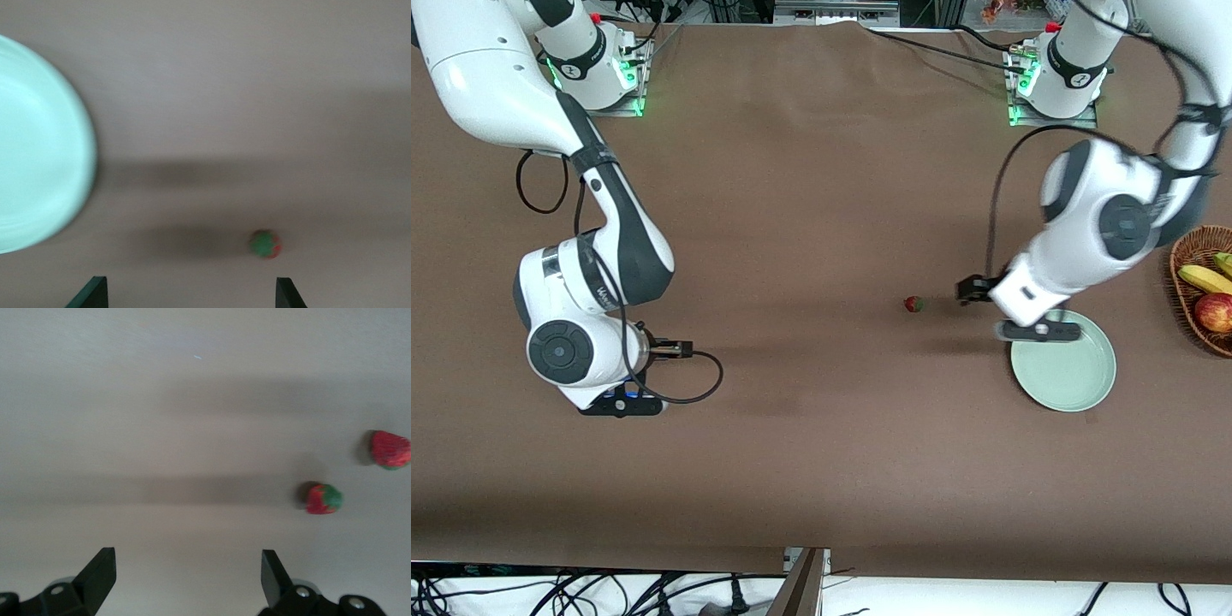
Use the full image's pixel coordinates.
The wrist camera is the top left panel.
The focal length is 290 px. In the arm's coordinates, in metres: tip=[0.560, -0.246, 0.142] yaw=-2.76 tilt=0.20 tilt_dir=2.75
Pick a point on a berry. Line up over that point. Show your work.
Berry: pixel (266, 244)
Spot straight below the gripper: (181, 204)
Gap right in the picture ~ 0.089 m
Gap up in the picture ~ -0.046 m
Picture right, in the arm's axes = (cos(yaw), sin(yaw)) = (cos(-2.76), sin(-2.76)) = (-0.928, -0.372)
Picture up, in the arm's axes = (-sin(yaw), cos(yaw)) = (0.372, -0.928)
Move = gap right * picture right + gap up * picture up = 0.089 * (-0.928, -0.372) + (-0.046) * (0.372, -0.928) = (-0.100, 0.010) m
Goal = tip + move = (0.560, -0.246) + (-0.100, 0.010) = (0.460, -0.236) m
Length of the move = sqrt((-0.100)**2 + 0.010**2) = 0.100 m
Lined up to begin with (within 0.02 m)? 0.100 >= 0.02, so no
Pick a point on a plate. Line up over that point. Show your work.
Plate: pixel (17, 143)
Spot straight below the gripper: (181, 204)
Gap right in the picture ~ -0.149 m
Gap up in the picture ~ 0.073 m
Picture right, in the arm's axes = (cos(yaw), sin(yaw)) = (cos(-2.76), sin(-2.76)) = (-0.928, -0.372)
Picture up, in the arm's axes = (-sin(yaw), cos(yaw)) = (0.372, -0.928)
Move = gap right * picture right + gap up * picture up = -0.149 * (-0.928, -0.372) + 0.073 * (0.372, -0.928) = (0.165, -0.012) m
Goal = tip + move = (0.560, -0.246) + (0.165, -0.012) = (0.725, -0.258) m
Length of the move = sqrt(0.165**2 + (-0.012)**2) = 0.165 m
Lined up to begin with (within 0.02 m)? 0.165 >= 0.02, so no
